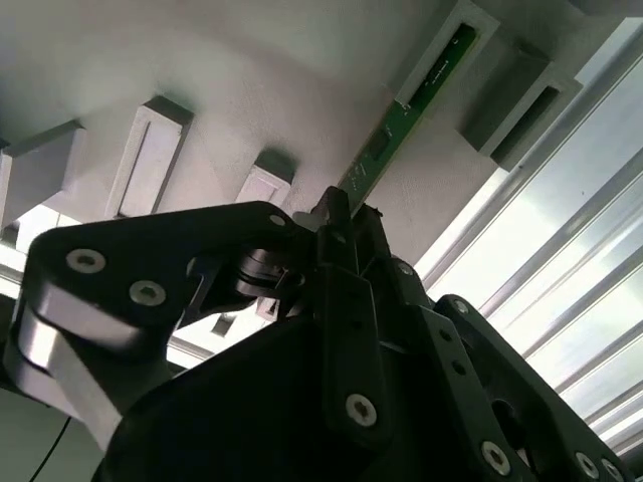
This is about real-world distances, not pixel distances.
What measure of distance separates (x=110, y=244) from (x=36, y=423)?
1.535 m

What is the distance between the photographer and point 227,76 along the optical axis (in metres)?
0.152

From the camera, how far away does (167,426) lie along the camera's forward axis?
0.185ft

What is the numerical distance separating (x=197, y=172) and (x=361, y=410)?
0.135 m

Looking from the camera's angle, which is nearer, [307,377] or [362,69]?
[307,377]

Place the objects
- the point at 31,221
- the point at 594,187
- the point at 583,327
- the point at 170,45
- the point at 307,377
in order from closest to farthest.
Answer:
the point at 307,377 < the point at 170,45 < the point at 594,187 < the point at 31,221 < the point at 583,327

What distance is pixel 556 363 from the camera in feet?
0.767

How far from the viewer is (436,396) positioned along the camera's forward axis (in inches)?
3.05

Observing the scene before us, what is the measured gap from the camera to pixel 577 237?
19.1cm

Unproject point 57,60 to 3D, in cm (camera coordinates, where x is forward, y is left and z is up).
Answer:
(15.2, 10.1, 6.8)

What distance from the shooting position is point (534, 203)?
0.600 ft

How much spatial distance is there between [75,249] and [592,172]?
19.7 centimetres

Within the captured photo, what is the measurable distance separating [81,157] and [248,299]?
11.5 cm

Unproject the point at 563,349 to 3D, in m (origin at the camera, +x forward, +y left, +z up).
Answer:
(0.228, -0.141, -0.065)

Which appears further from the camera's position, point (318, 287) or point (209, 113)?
point (209, 113)

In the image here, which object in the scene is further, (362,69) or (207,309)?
(362,69)

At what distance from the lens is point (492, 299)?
0.212m

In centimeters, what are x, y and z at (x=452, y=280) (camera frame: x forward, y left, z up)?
(20.7, -6.9, -2.2)

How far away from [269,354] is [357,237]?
76 millimetres

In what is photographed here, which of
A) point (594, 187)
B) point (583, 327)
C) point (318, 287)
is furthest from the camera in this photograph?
point (583, 327)

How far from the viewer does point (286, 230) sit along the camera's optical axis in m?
0.117

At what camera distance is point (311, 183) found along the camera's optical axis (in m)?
0.174

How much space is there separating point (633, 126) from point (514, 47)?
0.218ft
